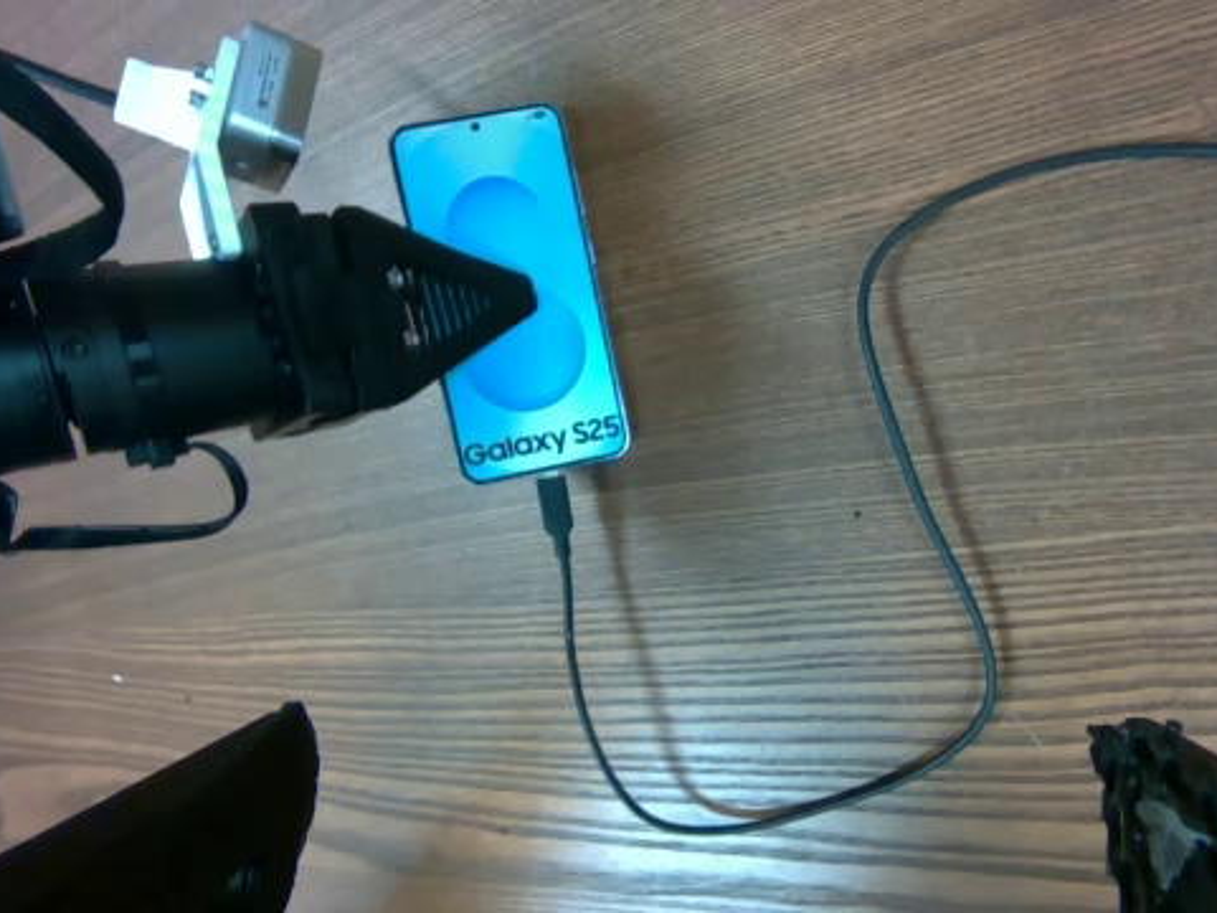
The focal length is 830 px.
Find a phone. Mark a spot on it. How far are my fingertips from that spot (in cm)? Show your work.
Where the fingertips would meet: at (710, 756), depth ≈ 9.5 cm
Phone: at (485, 176), depth ≈ 31.8 cm
Forward = object depth - fingertip depth = 31.8 - 9.5 = 22.3 cm
Right of the fingertips ≈ -8.8 cm
Down from the fingertips ≈ -14.2 cm
Distance = sqrt(forward^2 + right^2 + down^2) = sqrt(22.3^2 + (-8.8)^2 + (-14.2)^2) = 27.9 cm
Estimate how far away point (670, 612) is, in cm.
34.7
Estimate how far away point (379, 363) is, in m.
0.26
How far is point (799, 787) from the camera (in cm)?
33.4
